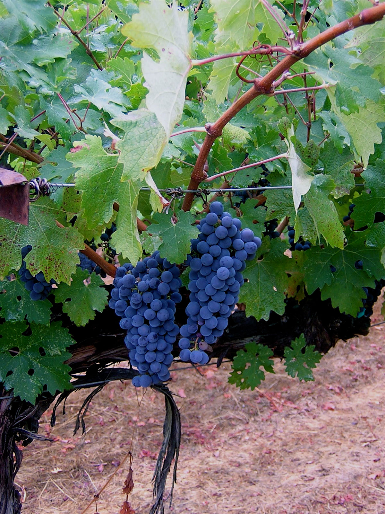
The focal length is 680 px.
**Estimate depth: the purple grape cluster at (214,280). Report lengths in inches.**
32.6 inches.

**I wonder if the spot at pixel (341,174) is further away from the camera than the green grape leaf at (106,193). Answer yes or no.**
Yes.

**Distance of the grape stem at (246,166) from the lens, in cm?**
82.2 centimeters.

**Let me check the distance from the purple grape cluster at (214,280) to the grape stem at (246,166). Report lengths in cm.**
14.3 centimeters.

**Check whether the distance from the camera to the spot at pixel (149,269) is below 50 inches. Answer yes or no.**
Yes.

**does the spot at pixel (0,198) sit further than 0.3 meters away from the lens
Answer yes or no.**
Yes.

